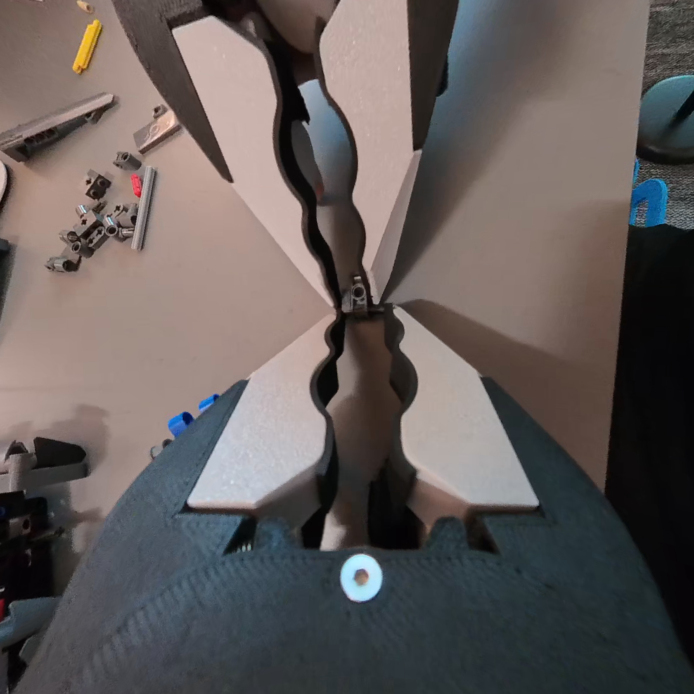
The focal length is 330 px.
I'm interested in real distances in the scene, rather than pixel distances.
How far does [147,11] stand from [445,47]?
82 millimetres

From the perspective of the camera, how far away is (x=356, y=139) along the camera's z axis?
105 mm

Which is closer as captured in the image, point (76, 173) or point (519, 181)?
point (519, 181)

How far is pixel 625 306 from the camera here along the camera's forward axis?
179 millimetres

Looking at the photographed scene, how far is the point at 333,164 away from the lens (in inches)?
7.08

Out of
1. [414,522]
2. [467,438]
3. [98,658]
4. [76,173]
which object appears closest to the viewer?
[98,658]

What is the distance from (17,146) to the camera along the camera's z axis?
9.60 inches

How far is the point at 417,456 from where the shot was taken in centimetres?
7.1

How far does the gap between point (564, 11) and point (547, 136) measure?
7.0cm

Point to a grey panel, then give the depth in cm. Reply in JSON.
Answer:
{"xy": [53, 126], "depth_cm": 23.9}

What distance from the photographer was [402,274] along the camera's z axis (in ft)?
0.511

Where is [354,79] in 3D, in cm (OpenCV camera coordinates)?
(0.2, -7.7, 9.6)

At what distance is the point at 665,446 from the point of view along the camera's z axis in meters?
0.137

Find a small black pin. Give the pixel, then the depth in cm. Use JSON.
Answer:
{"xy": [364, 310], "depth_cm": 15.0}

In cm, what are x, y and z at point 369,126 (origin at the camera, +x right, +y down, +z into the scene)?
(0.7, -6.8, 10.3)

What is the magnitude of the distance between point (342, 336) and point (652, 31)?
1.439 metres

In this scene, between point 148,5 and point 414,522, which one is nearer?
point 148,5

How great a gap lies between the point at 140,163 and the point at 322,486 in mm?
245

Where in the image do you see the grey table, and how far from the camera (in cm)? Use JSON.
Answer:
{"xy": [503, 229], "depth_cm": 14.6}

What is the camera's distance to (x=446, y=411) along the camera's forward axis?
0.269 ft
